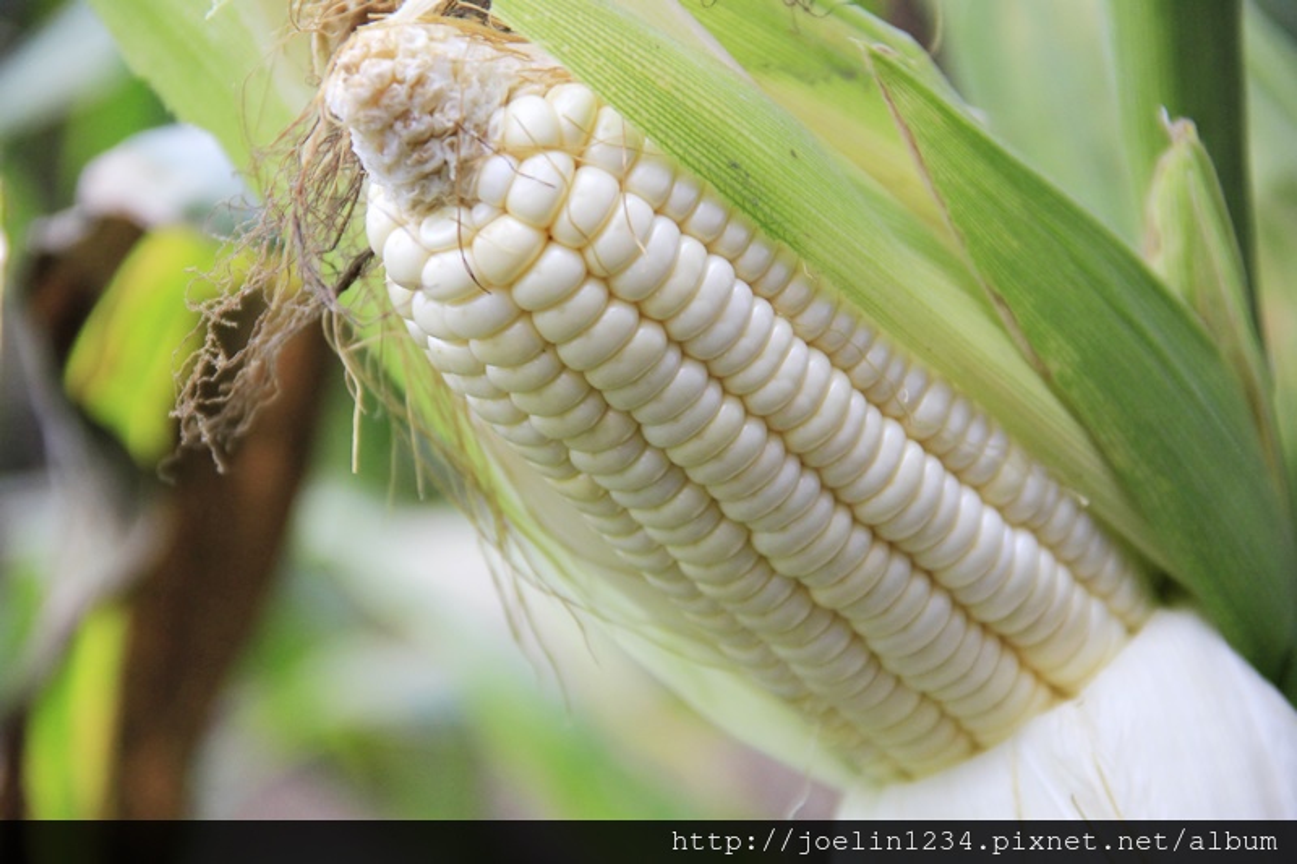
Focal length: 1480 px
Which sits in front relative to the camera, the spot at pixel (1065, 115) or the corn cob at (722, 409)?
That's the corn cob at (722, 409).
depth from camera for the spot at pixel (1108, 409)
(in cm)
I'd estimate 22.8cm.
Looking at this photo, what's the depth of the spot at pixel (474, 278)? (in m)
About 0.187m from the camera.
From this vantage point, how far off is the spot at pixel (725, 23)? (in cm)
The spot at pixel (725, 23) sits about 22.0cm away.
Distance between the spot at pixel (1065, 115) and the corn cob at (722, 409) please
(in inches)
Estimated: 5.6in.
